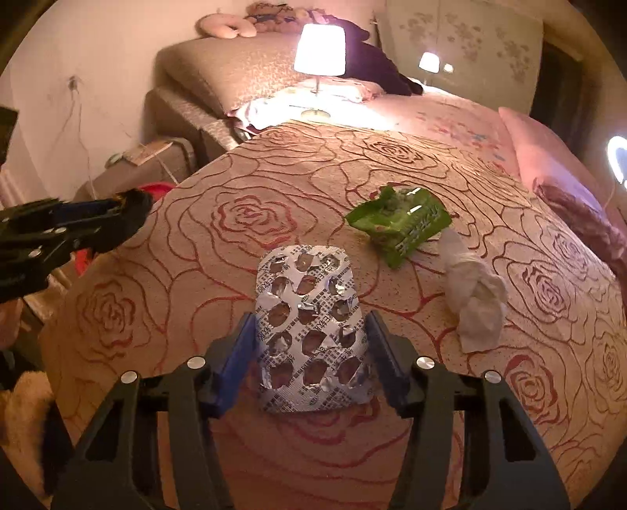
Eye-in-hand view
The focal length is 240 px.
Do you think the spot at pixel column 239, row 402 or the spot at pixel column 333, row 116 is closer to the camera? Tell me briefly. Should be the spot at pixel column 239, row 402.
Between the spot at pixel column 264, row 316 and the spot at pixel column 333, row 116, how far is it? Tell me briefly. About 846 millimeters, straight-line.
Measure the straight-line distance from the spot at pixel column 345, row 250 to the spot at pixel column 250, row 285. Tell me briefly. Somewhere around 65 millimeters.
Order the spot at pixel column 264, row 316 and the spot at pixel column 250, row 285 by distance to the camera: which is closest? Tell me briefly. the spot at pixel column 264, row 316
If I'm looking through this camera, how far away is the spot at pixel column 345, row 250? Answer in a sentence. The depth is 157 millimeters.
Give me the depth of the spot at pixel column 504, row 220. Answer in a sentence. That's 183 millimeters.
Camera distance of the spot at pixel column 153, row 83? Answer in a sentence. It's about 740 millimeters away.
